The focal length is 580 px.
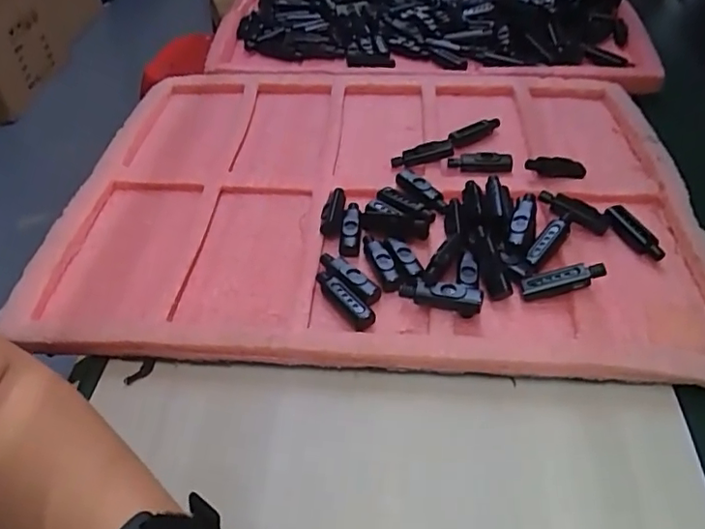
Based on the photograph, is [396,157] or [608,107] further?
[608,107]

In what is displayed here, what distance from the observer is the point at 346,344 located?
0.369 metres

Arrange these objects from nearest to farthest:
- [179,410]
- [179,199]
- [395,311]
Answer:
[179,410]
[395,311]
[179,199]

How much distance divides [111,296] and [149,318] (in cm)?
4.3

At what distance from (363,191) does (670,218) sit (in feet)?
0.810

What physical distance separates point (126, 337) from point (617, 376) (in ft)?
1.038

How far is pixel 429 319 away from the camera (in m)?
0.392

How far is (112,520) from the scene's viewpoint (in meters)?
0.268

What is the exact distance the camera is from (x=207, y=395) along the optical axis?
376mm

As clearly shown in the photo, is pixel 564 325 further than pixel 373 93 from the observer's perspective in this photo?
No

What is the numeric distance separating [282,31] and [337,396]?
52.6 centimetres

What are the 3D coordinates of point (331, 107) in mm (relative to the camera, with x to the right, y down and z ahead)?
(-22, -162, 597)

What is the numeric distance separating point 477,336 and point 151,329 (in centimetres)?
21.5

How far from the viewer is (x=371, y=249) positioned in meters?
0.429

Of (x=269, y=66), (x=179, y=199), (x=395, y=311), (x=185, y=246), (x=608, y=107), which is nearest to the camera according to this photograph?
(x=395, y=311)

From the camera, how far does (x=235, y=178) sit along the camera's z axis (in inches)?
20.22

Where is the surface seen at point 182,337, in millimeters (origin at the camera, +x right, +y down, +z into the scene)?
(-111, 47, 375)

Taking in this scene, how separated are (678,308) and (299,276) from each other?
267 mm

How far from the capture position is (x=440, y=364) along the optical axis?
14.45 inches

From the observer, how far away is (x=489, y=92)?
2.061 feet

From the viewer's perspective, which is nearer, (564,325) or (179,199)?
(564,325)

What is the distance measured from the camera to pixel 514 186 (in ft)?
1.602

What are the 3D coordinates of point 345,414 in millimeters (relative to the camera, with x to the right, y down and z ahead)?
(-4, 95, 364)
